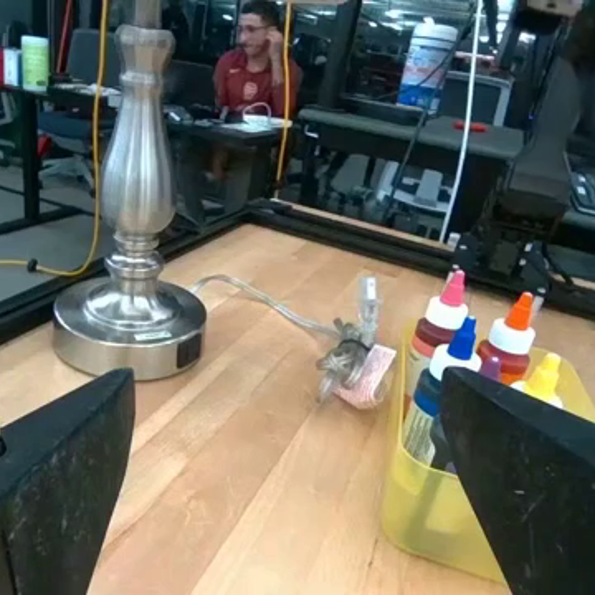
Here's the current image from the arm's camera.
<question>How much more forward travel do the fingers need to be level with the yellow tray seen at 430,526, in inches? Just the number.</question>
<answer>4.8</answer>
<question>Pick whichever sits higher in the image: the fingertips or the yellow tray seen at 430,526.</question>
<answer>the fingertips</answer>
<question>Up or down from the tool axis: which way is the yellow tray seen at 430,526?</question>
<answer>down</answer>
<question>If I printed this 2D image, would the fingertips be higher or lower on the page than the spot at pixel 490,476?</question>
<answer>higher</answer>
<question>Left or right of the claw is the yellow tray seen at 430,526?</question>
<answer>right</answer>
